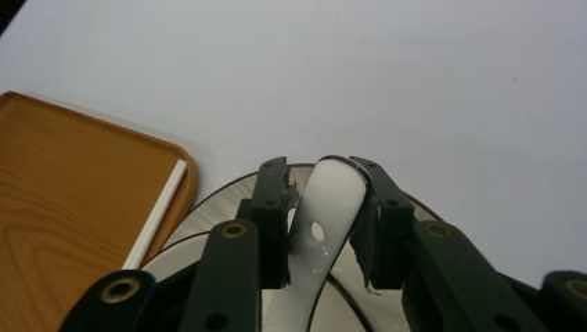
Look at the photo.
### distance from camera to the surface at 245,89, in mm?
That's 234 mm.

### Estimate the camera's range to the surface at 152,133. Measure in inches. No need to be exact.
Close to 10 in.

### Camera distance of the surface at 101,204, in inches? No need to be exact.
Around 10 in.

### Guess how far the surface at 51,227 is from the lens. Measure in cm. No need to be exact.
26 cm or so.

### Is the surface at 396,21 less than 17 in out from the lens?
Yes.

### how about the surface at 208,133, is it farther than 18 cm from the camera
Yes.

